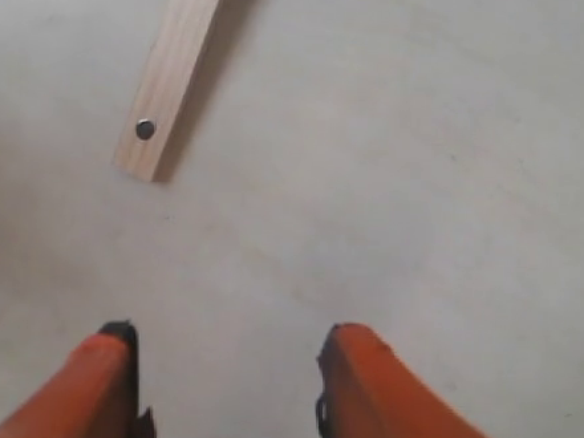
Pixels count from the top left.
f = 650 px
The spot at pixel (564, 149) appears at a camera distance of 9.0 inches.
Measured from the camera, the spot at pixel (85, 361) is 3.8 inches away.
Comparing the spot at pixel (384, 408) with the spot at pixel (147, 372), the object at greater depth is the spot at pixel (147, 372).
